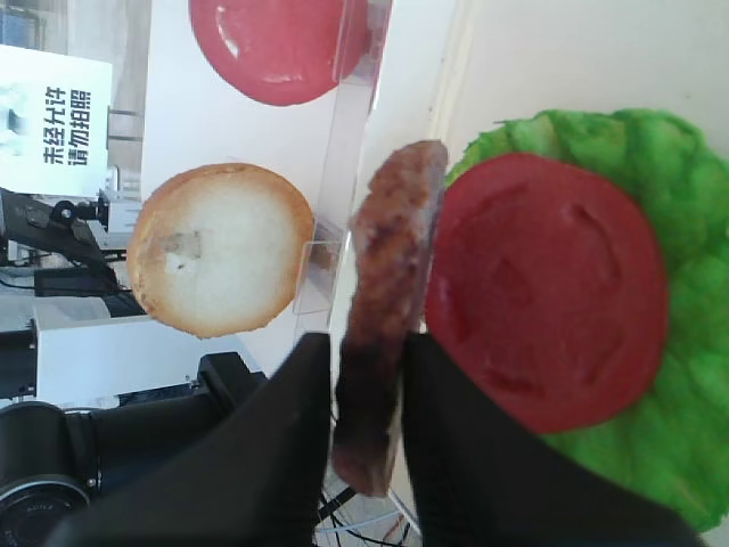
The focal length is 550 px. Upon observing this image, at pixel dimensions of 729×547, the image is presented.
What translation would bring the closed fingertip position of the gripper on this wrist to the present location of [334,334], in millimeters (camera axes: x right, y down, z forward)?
(-15, 12, 140)

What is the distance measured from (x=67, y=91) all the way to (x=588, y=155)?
3.151m

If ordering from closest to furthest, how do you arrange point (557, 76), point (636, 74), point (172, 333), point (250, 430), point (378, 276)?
point (250, 430), point (378, 276), point (636, 74), point (557, 76), point (172, 333)

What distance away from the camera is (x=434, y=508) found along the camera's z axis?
84 mm

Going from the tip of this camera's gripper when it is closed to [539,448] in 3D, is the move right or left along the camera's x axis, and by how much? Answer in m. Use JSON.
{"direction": "right", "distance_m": 0.023}

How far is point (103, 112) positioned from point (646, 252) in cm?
321.7

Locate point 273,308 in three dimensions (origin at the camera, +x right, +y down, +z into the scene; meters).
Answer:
(-0.052, 0.030, 0.310)

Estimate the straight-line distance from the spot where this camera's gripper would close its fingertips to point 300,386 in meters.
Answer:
0.031

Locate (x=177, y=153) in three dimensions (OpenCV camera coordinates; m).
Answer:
(-0.188, -0.101, 0.552)

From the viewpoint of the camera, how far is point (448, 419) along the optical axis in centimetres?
8.2

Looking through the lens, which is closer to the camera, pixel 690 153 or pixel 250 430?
pixel 250 430

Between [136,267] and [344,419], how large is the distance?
0.594 feet

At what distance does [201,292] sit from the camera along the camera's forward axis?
0.281 metres

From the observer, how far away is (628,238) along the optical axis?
0.449 feet

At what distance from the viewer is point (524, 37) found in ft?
0.640

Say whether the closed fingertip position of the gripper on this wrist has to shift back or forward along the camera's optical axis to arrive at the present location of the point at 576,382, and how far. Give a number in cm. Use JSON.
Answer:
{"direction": "forward", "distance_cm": 2.6}

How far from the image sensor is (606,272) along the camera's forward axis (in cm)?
14.1

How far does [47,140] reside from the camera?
110.90 inches

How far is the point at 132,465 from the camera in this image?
38.3 centimetres

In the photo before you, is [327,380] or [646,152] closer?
[327,380]

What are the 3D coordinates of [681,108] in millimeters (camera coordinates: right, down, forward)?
(85, -40, 153)

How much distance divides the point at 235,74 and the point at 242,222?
0.242 feet

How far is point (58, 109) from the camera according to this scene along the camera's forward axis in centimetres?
279.1

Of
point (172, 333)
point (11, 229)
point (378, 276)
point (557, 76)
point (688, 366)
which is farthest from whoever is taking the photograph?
point (11, 229)

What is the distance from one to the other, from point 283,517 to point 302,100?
8.84 inches

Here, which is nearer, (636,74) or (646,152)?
(646,152)

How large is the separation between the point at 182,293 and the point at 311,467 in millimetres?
200
